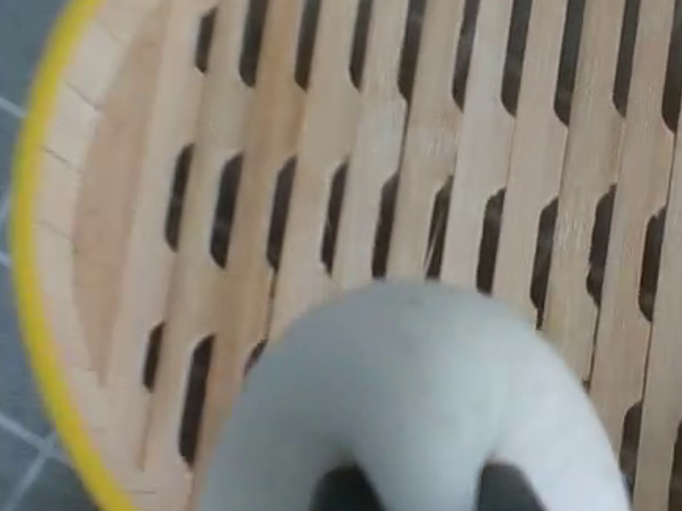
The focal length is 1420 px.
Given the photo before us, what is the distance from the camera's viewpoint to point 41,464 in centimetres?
39.8

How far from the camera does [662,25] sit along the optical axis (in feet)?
1.154

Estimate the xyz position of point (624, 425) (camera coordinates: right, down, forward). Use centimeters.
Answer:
(6.9, 4.1, 34.5)

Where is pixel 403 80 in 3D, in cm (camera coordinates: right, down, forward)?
(1.6, -4.6, 36.8)

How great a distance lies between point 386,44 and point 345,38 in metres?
0.011

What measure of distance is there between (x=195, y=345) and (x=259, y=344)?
0.016 m

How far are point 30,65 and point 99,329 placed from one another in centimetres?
9.5

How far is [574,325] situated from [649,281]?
0.022 m

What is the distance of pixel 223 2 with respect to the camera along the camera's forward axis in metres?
0.371

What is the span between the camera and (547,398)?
0.117 m

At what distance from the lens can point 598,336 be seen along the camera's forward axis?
0.346m

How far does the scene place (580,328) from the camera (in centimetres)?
34.8

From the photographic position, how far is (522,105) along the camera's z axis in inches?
14.10

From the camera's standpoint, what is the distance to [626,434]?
13.57 inches

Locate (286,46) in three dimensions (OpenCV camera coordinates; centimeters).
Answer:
(-1.4, -5.5, 36.8)

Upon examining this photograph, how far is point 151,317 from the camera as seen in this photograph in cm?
36.2

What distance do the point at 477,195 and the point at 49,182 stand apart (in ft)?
0.349
